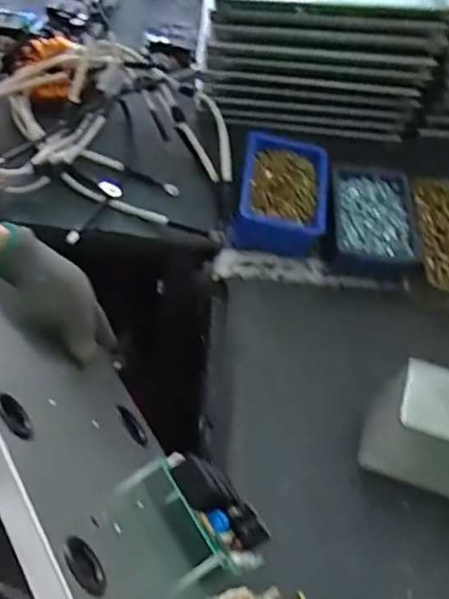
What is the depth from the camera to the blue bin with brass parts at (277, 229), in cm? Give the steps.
Edge pixels: (279, 136), (279, 255)
Physical size across the line of sight ≈ 14.7 cm
Apparent size = 255 - 136 = 119 px
Focal length ≈ 630 px
Distance from the camera = focal length * physical size / apparent size = 630 * 14.7 / 119 = 77.8 cm
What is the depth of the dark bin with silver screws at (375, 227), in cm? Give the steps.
Edge pixels: (377, 168), (378, 274)
Physical size across the line of sight ≈ 13.0 cm
Apparent size = sqrt((378 - 377)^2 + (274 - 168)^2) = 106 px
Distance from the camera = focal length * physical size / apparent size = 630 * 13.0 / 106 = 77.3 cm
